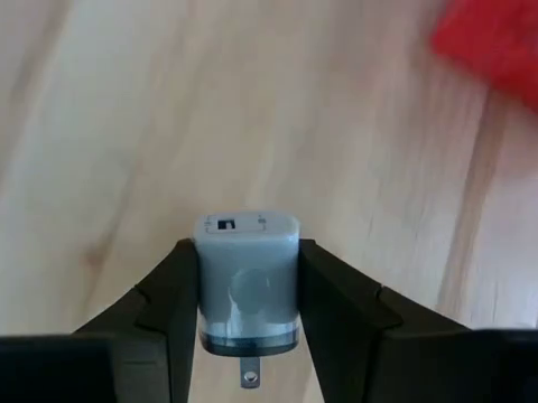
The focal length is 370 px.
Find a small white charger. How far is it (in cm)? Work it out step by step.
Position in the image: (246, 284)
Edge pixels: (246, 212), (246, 356)
Apparent size = 356 − 212 = 144 px
Real size ≈ 4.1 cm
Distance = focal length × real size / apparent size = 370 × 4.1 / 144 = 10.5 cm
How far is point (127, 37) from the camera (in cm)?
14.8
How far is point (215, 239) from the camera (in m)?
0.099
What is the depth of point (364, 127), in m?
0.153
